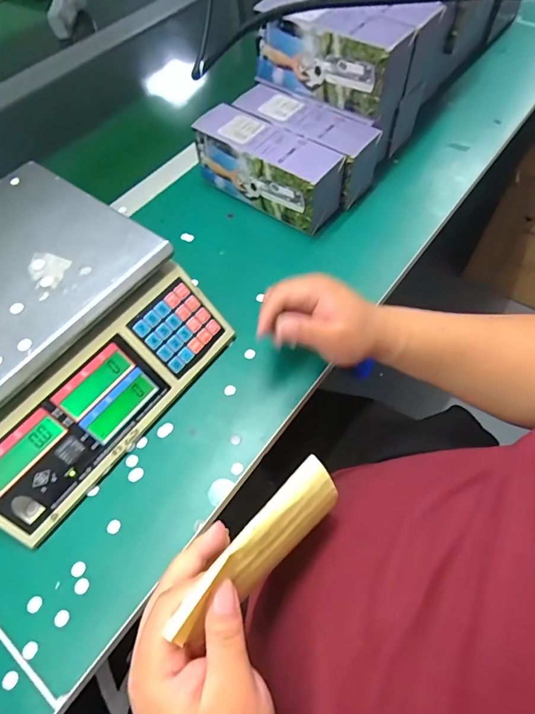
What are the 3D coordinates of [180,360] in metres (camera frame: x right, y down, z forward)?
(-0.089, 0.003, 0.424)

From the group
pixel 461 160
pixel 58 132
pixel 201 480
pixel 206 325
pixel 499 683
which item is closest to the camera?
pixel 499 683

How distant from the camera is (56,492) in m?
0.36

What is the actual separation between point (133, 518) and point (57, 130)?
3.419 feet

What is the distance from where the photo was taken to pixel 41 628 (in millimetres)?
331

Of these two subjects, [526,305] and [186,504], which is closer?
[186,504]

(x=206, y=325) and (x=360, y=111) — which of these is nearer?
(x=206, y=325)

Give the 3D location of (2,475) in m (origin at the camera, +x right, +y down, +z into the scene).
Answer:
(-0.221, 0.099, 0.346)

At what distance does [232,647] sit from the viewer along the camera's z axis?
0.24 m

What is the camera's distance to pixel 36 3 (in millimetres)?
1038

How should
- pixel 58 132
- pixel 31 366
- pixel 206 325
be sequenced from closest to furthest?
pixel 31 366 → pixel 206 325 → pixel 58 132

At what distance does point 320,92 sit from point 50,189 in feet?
1.17

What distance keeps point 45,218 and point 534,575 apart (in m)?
0.50

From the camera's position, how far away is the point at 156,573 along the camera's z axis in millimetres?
350

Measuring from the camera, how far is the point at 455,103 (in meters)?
0.84

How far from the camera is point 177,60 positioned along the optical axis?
3.146 ft

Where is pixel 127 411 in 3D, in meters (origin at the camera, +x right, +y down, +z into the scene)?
(-0.136, 0.053, 0.403)

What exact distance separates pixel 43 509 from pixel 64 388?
10.6cm

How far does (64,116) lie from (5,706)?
1.15 meters

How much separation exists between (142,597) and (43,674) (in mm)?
85

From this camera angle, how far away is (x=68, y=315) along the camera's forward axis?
0.36 m

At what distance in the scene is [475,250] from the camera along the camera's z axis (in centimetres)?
141.1

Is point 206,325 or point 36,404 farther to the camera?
point 206,325
